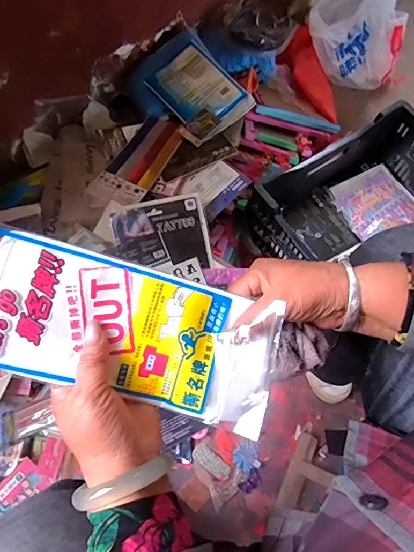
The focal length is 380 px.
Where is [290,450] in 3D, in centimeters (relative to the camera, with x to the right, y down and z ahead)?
(16.1, 33.6, 73.8)

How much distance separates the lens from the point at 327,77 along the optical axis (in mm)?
1067

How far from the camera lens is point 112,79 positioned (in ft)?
3.005

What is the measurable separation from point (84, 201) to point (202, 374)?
1.721ft

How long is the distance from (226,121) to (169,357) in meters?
0.655

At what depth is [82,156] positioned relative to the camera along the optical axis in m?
0.799

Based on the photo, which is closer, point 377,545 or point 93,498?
point 377,545

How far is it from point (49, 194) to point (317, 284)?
0.641 metres

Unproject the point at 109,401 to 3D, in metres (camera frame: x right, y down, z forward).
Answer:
(-0.069, 0.089, 0.274)

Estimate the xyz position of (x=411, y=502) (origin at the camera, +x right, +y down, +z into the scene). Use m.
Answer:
(0.124, 0.138, 0.234)

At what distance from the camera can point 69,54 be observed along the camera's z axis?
0.784 meters

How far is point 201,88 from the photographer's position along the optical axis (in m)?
0.852

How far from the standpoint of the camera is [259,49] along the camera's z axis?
3.030ft

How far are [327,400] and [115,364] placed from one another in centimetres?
57.2

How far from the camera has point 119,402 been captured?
28.5 cm

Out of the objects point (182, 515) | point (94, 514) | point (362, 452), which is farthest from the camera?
point (362, 452)

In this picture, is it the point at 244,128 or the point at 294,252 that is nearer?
the point at 294,252

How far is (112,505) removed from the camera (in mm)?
257

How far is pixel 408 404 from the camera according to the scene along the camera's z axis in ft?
1.260

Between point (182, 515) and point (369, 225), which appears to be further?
point (369, 225)

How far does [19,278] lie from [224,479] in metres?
0.580

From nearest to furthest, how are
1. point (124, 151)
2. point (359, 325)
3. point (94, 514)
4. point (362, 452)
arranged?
point (94, 514) → point (359, 325) → point (362, 452) → point (124, 151)

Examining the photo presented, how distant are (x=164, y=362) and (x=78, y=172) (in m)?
0.589
